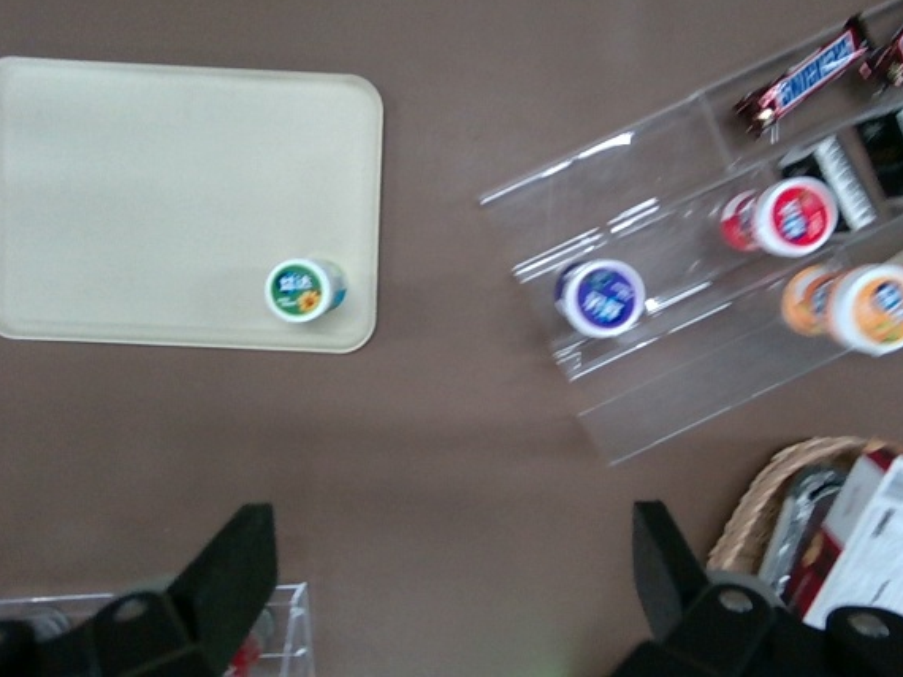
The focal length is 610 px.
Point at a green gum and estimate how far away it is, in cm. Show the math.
Pixel: (300, 287)
Edges: (304, 259), (304, 322)
Apparent span = 322 − 259 = 63 px
Actual span ≈ 5.4 cm
Depth = focal length × actual span / apparent span = 610 × 5.4 / 63 = 52.3 cm
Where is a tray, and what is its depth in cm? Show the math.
Pixel: (144, 186)
Edges: (174, 344), (186, 67)
Apparent span = √((186 − 174)² + (344 − 67)²) = 277 px
Actual span ≈ 26.8 cm
Depth = focal length × actual span / apparent span = 610 × 26.8 / 277 = 59.0 cm
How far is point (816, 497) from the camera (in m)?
0.55
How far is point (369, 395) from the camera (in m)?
0.61
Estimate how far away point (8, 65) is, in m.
0.57
